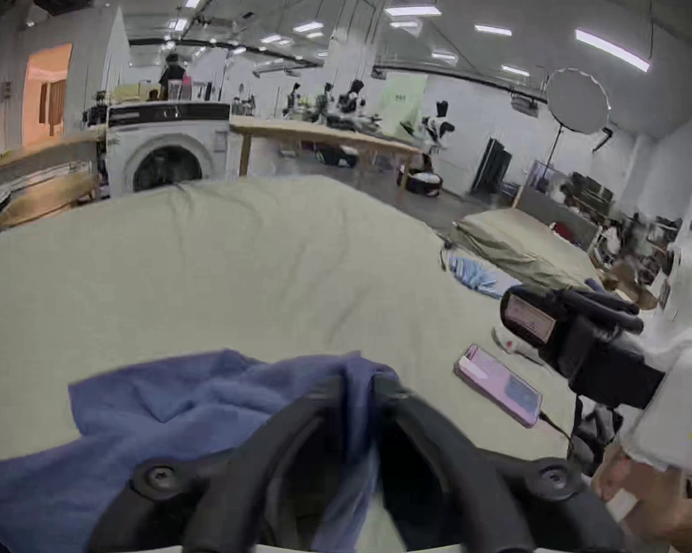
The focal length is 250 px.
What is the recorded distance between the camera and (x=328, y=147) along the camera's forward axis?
387.8 centimetres

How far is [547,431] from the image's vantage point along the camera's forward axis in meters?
0.262

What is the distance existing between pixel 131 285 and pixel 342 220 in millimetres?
527

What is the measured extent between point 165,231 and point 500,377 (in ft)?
2.240

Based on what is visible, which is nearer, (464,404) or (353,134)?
(464,404)

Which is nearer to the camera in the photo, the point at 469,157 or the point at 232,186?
the point at 232,186

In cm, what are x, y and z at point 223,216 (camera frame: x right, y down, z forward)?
(-29.5, -14.2, 55.2)

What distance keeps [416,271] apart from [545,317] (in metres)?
0.418

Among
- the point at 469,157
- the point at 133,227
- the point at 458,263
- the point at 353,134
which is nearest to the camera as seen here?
the point at 133,227

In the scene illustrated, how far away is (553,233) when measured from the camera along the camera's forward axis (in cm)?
212.9

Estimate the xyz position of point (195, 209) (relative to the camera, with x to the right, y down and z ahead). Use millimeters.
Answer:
(-377, -162, 550)

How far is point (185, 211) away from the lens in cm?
53.7

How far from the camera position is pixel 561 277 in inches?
45.00

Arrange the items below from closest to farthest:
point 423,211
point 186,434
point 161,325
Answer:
point 186,434 < point 161,325 < point 423,211

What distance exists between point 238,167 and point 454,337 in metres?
1.322

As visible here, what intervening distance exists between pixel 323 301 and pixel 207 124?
41.71 inches

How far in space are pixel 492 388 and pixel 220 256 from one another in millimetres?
501

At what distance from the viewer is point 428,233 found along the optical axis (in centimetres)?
77.6

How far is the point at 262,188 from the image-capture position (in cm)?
75.6

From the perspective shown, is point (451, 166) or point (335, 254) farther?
point (451, 166)

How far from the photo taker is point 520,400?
29.7 centimetres

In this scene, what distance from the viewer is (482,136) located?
3798 mm

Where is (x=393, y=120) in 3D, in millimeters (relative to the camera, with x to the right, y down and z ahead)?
(905, -3030, 4264)
